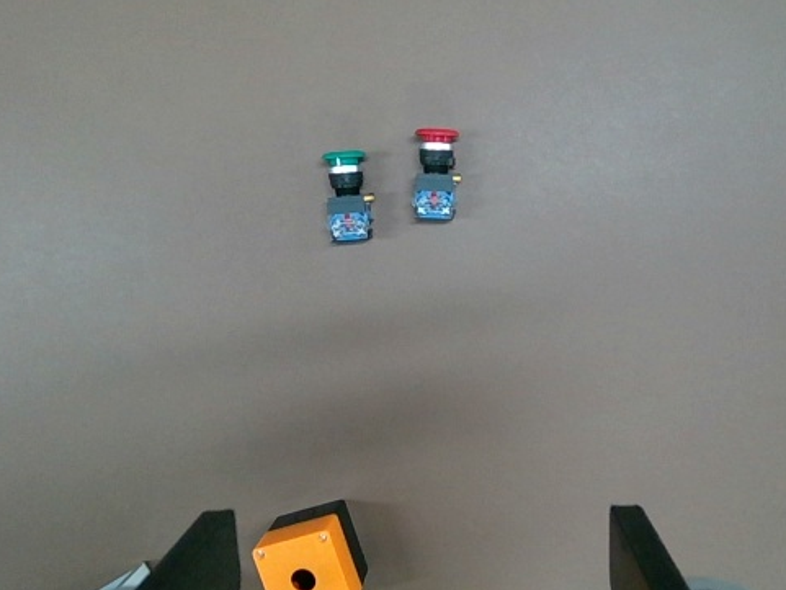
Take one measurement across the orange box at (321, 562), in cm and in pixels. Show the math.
Actual span: about 8.9 cm
Endpoints: (261, 580), (360, 552)
Apparent span = sqrt((360 - 261)^2 + (580 - 552)^2) = 103 px
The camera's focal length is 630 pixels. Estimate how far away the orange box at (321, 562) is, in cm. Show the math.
Depth = focal length * actual span / apparent span = 630 * 8.9 / 103 = 54.4 cm
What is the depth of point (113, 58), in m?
0.565
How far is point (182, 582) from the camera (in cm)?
12.0
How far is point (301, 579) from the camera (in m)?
0.554
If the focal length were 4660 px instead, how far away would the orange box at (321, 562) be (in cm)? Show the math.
Depth = focal length * actual span / apparent span = 4660 * 8.9 / 103 = 402.7 cm
